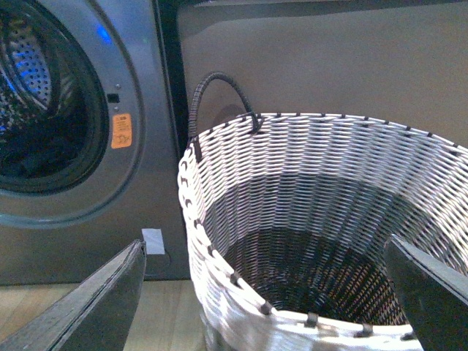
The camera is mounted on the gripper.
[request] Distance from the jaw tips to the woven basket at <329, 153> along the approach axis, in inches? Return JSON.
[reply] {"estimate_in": 13.6}
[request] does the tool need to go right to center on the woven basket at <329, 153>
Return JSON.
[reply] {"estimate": true}
